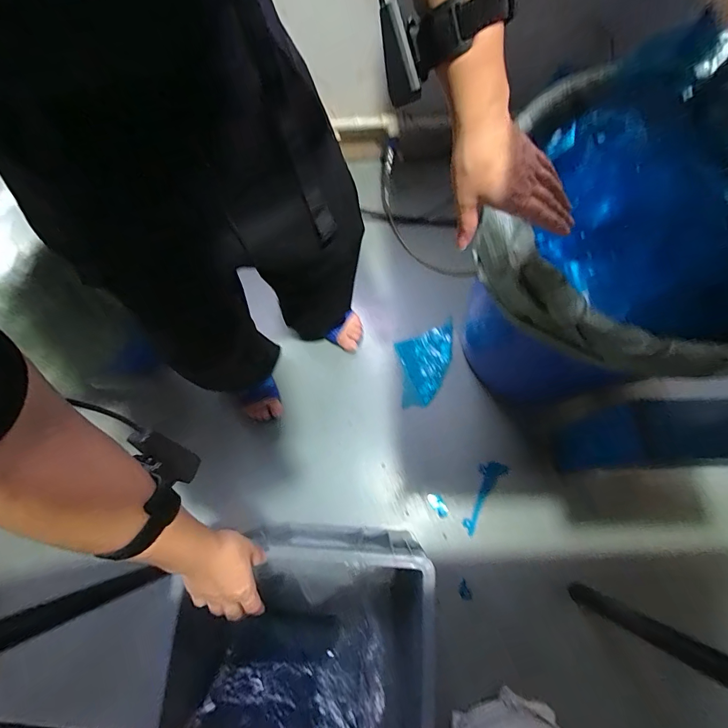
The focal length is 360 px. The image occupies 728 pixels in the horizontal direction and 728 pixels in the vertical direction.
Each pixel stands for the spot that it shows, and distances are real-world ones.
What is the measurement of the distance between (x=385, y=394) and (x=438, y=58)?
65.1cm

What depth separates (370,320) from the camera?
0.92 meters

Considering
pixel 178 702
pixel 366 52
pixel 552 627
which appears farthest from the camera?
pixel 366 52

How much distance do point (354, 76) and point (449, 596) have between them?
4.146 feet

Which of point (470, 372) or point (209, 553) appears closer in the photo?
point (209, 553)

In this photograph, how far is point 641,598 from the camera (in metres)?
0.74

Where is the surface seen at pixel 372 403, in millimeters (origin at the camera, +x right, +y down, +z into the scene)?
(22, 95, 871)

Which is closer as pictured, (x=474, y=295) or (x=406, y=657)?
(x=406, y=657)

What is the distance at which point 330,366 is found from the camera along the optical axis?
0.90m

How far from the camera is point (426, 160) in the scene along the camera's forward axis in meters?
0.93

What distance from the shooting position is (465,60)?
1.014 ft

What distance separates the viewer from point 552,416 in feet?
2.60

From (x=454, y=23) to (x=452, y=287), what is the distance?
64.3 cm

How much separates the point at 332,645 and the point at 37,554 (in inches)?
29.94

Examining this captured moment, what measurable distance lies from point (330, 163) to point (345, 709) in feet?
2.66

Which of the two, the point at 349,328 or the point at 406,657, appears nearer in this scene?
the point at 406,657

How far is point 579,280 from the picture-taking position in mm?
491

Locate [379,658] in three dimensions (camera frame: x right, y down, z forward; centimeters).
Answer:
(3.0, 55.2, 66.1)

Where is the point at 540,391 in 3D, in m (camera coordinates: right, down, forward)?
(0.385, 0.062, 0.791)

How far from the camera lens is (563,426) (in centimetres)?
76.5

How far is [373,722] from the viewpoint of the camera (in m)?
0.58

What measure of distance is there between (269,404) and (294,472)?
0.17m

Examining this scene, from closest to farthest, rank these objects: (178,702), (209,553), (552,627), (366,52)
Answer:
1. (209,553)
2. (178,702)
3. (552,627)
4. (366,52)
